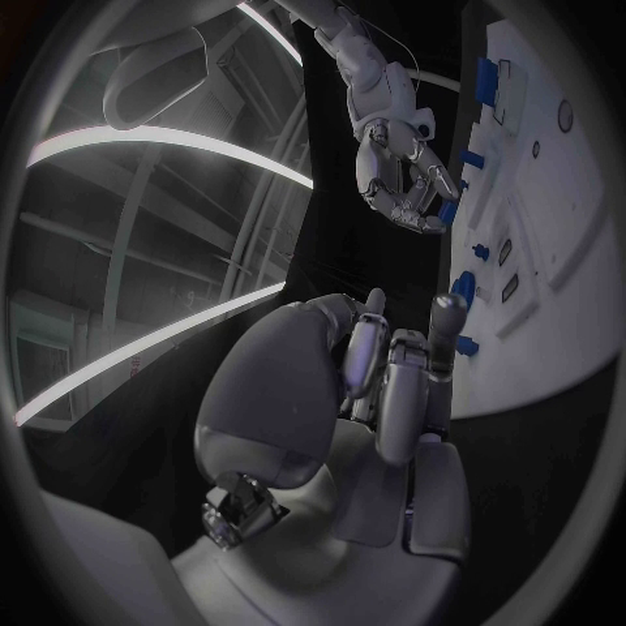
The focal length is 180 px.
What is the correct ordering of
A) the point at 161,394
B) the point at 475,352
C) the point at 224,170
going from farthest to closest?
1. the point at 224,170
2. the point at 161,394
3. the point at 475,352

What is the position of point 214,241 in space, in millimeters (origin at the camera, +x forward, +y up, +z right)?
(2360, 868, -1527)

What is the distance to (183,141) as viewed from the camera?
0.88 m

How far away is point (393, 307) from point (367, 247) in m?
0.46

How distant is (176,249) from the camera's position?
6.000ft

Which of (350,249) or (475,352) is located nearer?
(475,352)

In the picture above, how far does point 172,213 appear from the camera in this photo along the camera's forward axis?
5.227 ft

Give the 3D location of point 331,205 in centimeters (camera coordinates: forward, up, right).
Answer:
(158.9, 83.3, 15.8)

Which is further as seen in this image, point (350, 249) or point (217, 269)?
point (217, 269)

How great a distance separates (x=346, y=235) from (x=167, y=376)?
153.5 cm

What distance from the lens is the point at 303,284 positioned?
60.99 inches

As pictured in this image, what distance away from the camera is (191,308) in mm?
2281

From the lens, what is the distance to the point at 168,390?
0.63 metres

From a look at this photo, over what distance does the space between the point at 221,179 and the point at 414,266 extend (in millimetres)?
2766

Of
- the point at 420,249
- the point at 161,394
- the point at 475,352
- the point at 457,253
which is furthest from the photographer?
the point at 420,249

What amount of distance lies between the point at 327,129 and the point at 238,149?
0.85 m

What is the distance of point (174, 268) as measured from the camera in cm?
184.8

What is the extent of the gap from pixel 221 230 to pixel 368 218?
2.19 metres

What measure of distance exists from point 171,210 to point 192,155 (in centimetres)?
68.9

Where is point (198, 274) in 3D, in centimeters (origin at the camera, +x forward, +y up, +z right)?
(228.4, 46.3, -172.8)

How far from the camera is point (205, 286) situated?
2455 millimetres

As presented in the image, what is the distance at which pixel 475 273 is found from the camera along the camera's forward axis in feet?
0.65
